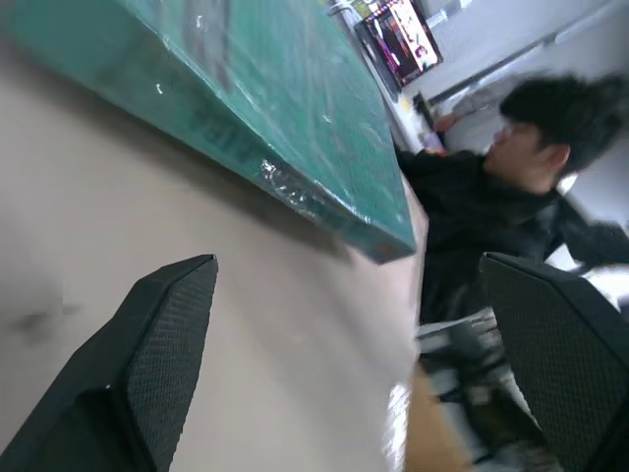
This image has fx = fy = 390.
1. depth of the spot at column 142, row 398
Its depth is about 5.9 cm.
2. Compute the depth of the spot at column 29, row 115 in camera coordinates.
Looks like 11.4 cm.
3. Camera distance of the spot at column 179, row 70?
I'd estimate 11.8 cm.
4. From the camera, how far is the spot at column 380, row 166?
Depth: 26.7 cm.
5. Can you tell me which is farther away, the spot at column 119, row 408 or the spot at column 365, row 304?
Probably the spot at column 365, row 304.
